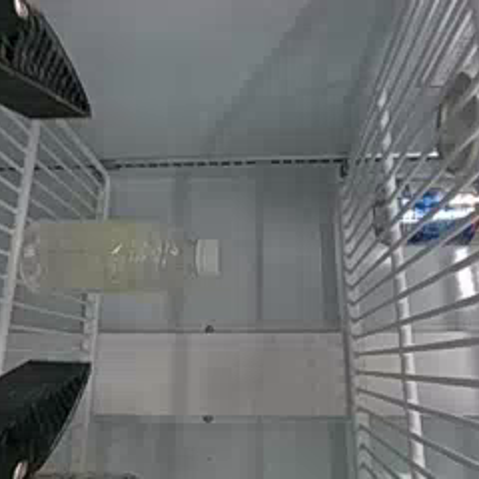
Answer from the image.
Prompt: Ignore everything else; how wide is the bottle seen at (114, 254) in cm? Leave out the unit.
Response: 5.3

Prompt: Need to know how long the bottle seen at (114, 254) is before moving on. Give it in cm. Leave out the unit.
Response: 15.1

Prompt: Distance of the bottle seen at (114, 254) relative to the smooth white cap seen at (206, 244) in cm? Leave out the unit.
Response: 6.9

Prompt: i need the depth for the bottle seen at (114, 254)
Give it in cm. Leave out the unit.
Response: 32.2

